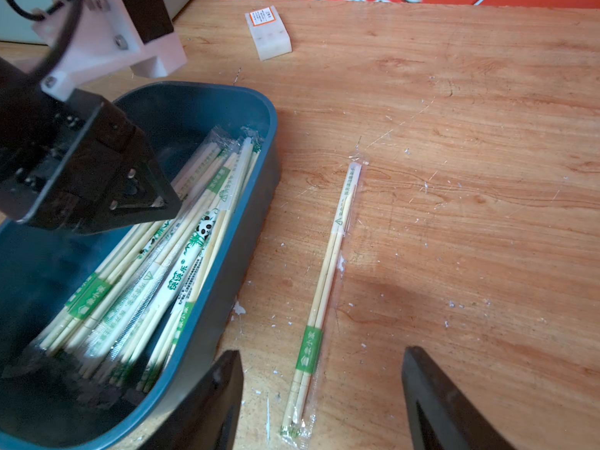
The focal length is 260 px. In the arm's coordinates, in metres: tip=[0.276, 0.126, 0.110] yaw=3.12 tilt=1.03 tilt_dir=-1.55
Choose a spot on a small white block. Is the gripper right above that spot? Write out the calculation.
Small white block: pixel (267, 29)
Where the gripper would land: (334, 375)
Offset right in the picture: about -0.090 m
Offset up in the picture: about 0.400 m
Picture right, in the arm's axes = (cos(yaw), sin(yaw)) = (cos(3.12), sin(3.12)) = (-1.000, 0.022)
Picture up, in the arm's axes = (-sin(yaw), cos(yaw)) = (-0.022, -1.000)
Move = offset right * picture right + offset up * picture up = -0.090 * (-1.000, 0.022) + 0.400 * (-0.022, -1.000) = (0.081, -0.402) m
Target = tip + move = (0.276, 0.126) + (0.081, -0.402) = (0.357, -0.276) m
Distance to move = sqrt(0.081^2 + (-0.402)^2) = 0.410 m
Lined up (within 0.02 m)? 0.410 >= 0.02, so no
